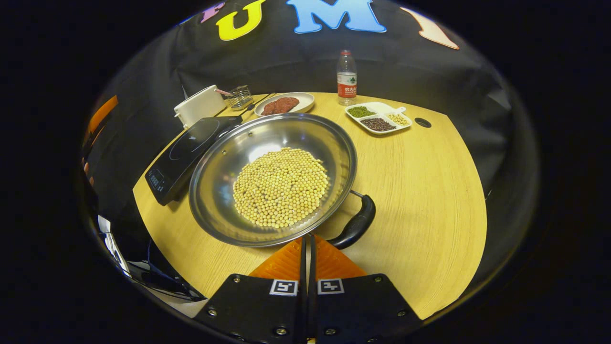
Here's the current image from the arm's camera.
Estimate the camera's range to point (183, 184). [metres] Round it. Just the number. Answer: 0.27
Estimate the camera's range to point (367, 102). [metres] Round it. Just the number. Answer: 0.45
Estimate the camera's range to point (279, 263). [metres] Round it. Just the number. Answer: 0.09
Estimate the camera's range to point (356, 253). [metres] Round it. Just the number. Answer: 0.17
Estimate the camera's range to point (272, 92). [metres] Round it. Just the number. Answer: 0.63
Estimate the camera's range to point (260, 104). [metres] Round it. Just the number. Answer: 0.49
